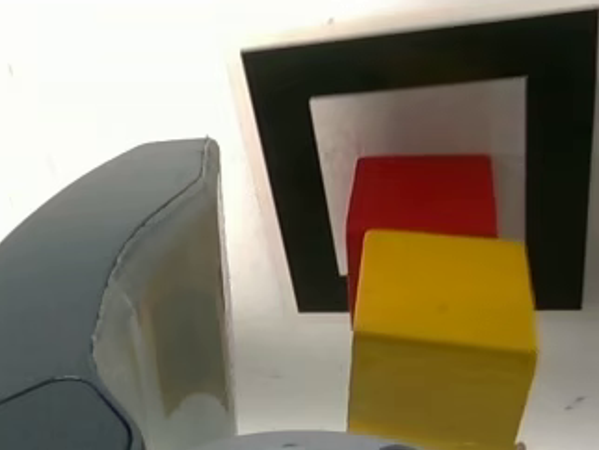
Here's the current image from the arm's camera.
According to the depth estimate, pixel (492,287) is 181 millimeters from the camera.
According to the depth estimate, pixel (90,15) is 216 millimeters from the camera.
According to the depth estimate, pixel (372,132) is 228 millimeters from the camera.
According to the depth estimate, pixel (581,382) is 279 millimeters from the camera.
